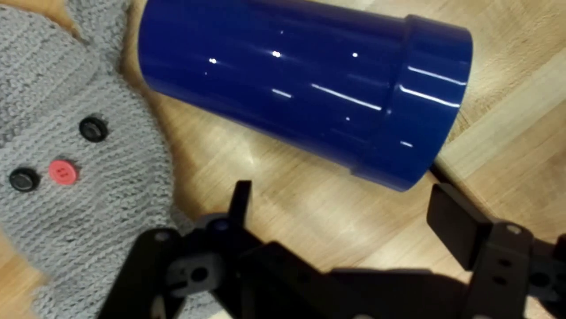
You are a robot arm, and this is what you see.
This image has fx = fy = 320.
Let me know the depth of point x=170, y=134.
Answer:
23.6 cm.
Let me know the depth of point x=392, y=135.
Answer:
14.4 cm.
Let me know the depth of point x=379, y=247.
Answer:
24.0 cm.
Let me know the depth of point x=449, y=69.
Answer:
13.4 cm.
